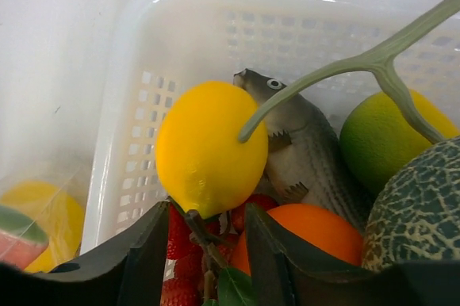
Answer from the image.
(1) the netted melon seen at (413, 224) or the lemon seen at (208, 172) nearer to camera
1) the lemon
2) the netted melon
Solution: 2
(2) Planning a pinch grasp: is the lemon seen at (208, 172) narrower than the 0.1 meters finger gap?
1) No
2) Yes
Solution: 2
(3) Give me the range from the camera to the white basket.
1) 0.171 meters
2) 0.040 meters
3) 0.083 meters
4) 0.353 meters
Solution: 1
